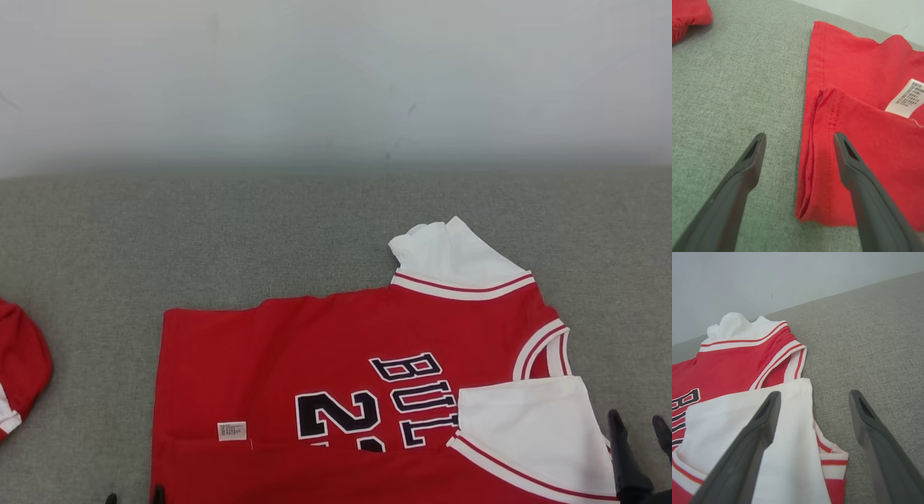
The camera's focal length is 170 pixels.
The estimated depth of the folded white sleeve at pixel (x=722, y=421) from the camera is 17cm.
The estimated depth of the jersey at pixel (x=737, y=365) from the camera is 24cm.
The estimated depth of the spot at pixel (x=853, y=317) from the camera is 25cm.
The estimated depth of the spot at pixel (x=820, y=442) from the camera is 14cm.
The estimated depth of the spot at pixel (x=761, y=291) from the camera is 54cm.
